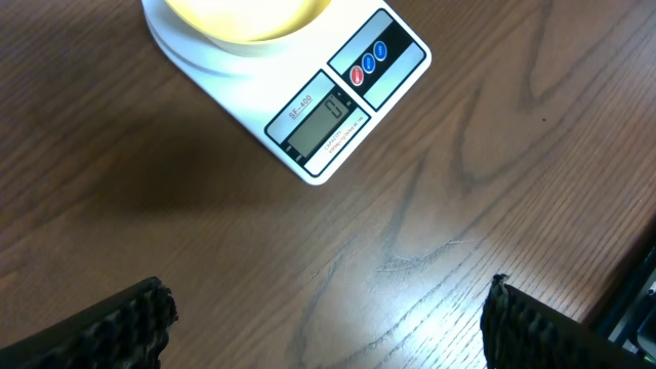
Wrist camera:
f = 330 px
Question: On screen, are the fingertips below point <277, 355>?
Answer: no

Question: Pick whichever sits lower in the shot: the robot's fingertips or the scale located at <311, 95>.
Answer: the robot's fingertips

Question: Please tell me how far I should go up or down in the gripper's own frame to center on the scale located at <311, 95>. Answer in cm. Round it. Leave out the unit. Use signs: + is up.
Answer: 2

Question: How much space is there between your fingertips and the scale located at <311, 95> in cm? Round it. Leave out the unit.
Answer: 19

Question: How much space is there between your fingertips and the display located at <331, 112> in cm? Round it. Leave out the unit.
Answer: 19

